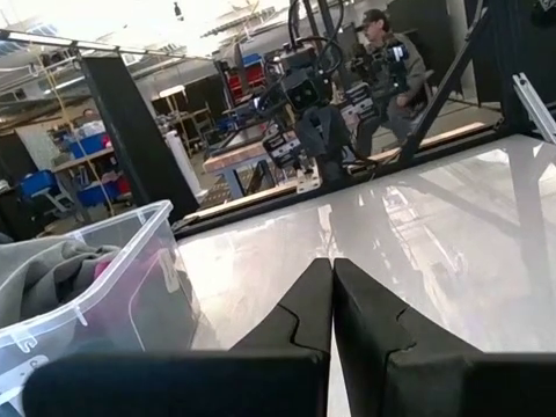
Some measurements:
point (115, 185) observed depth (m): 5.114
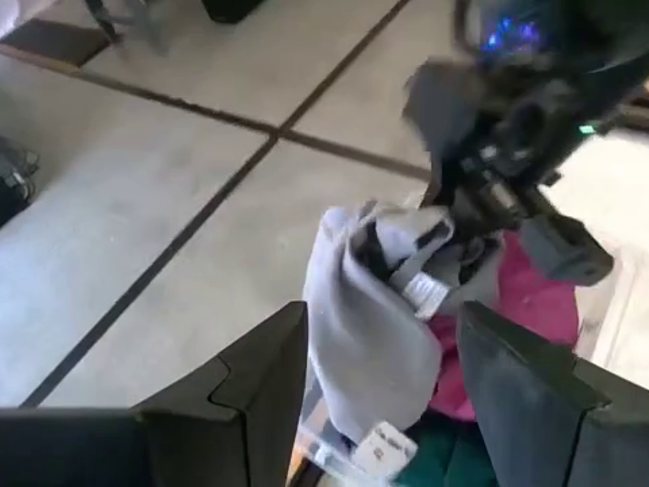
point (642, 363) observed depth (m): 0.401
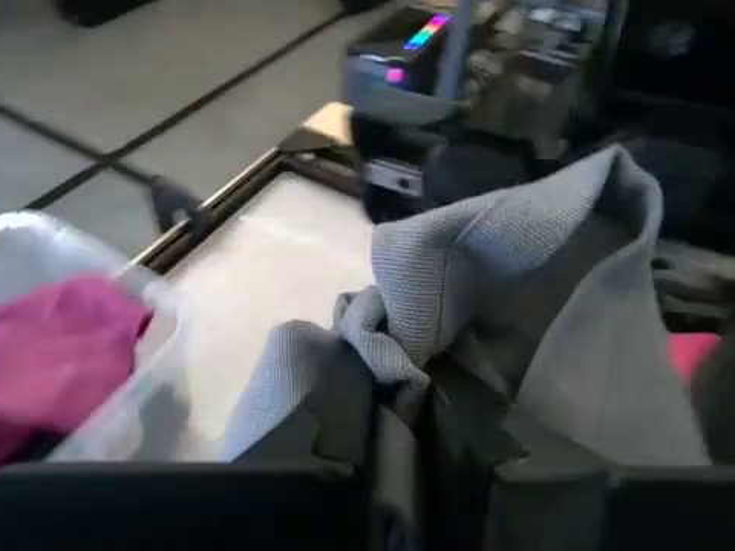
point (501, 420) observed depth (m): 0.069
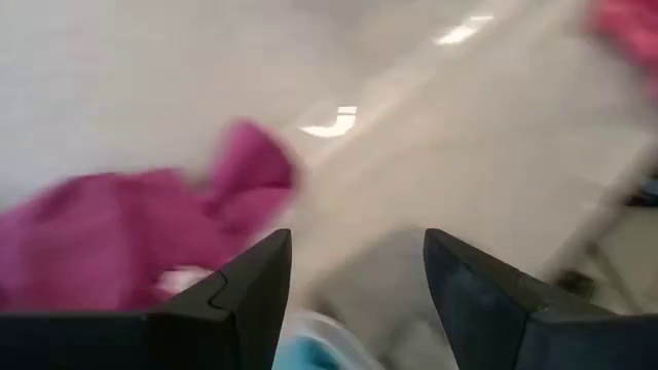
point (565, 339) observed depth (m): 0.052
